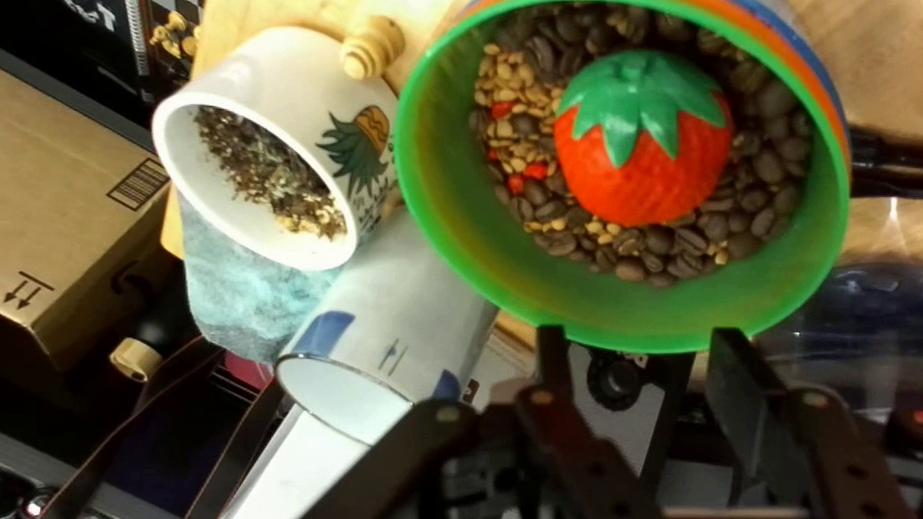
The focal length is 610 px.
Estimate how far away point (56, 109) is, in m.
0.795
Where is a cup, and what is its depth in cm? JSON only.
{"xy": [280, 82], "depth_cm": 20.8}
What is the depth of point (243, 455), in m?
0.665
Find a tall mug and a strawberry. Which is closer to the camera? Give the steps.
Tall mug: at (383, 351), depth ≈ 22.5 cm
Strawberry: at (614, 105), depth ≈ 14.7 cm
Compare the depths: 14.7 < 22.5
Closer: strawberry
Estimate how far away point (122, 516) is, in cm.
62.1
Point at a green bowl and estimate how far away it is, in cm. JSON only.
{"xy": [635, 315], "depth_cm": 19.9}
